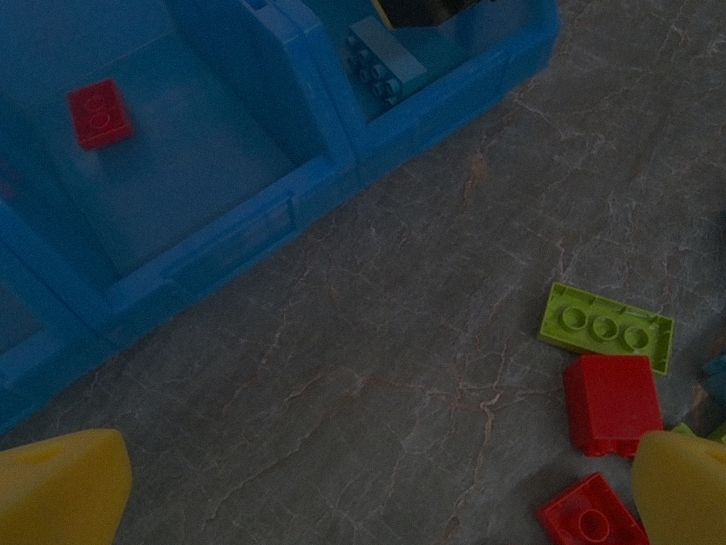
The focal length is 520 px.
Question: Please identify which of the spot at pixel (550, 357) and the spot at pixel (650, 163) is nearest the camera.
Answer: The spot at pixel (550, 357)

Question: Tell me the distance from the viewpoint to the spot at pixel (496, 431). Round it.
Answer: About 26 cm

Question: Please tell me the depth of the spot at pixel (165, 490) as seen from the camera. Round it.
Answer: About 26 cm

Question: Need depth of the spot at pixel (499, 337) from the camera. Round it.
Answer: About 28 cm

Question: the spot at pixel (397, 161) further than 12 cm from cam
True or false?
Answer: True

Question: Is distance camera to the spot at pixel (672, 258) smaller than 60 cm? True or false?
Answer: True

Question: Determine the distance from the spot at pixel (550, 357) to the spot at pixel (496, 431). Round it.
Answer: About 5 cm

